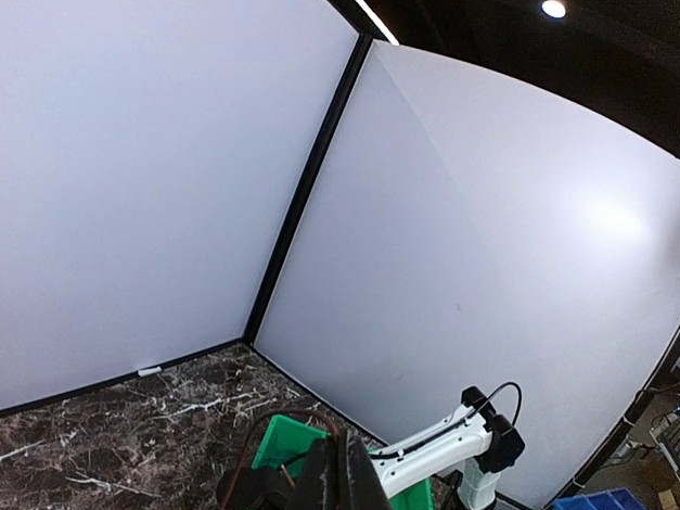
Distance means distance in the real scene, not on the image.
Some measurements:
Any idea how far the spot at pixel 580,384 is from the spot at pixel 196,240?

roughly 0.934m

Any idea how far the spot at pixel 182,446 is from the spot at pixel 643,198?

roughly 1.091m

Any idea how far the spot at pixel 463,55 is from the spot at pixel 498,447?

roughly 4.063m

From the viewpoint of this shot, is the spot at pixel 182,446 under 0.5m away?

no

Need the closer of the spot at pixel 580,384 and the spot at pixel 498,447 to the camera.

the spot at pixel 498,447

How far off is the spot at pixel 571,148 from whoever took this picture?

roughly 0.693m

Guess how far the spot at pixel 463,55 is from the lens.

roughly 3.484m

